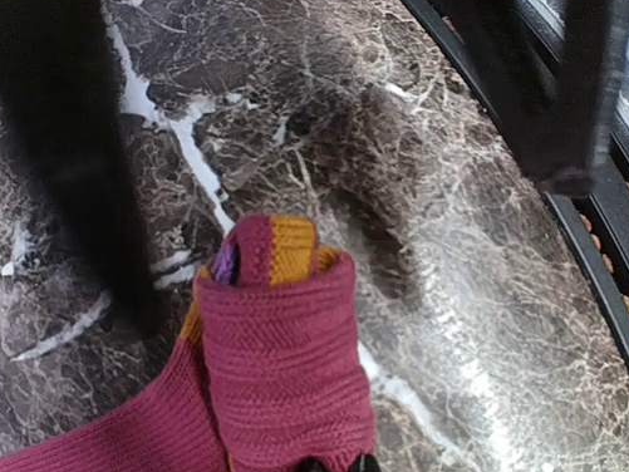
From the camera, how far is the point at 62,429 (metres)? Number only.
0.107
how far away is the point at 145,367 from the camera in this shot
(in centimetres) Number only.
11.3
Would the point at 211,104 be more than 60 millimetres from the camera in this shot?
Yes.
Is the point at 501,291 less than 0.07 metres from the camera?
No.
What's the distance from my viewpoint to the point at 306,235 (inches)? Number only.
3.4
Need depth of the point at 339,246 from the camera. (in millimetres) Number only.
125
